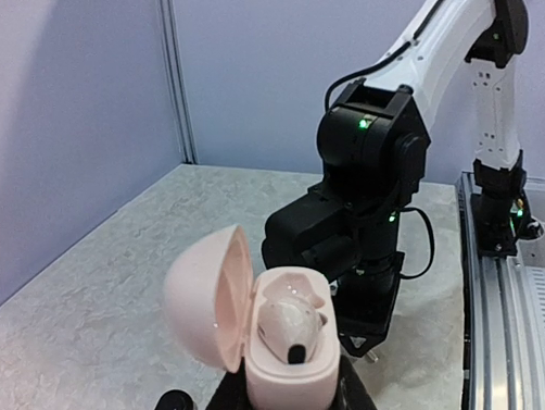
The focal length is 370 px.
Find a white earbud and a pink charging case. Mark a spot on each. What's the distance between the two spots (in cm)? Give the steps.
White earbud: pixel (290, 323), depth ≈ 7.0 cm
Pink charging case: pixel (213, 300), depth ≈ 6.7 cm
Difference across the image ≈ 1.6 cm
Depth difference = 7.0 − 6.7 = 0.3 cm
Distance = √(difference across the image² + depth difference²) = √(1.6² + 0.3²) = 1.6 cm
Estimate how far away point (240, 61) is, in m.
0.88
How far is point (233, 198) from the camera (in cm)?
78.3
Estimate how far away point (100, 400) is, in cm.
34.8
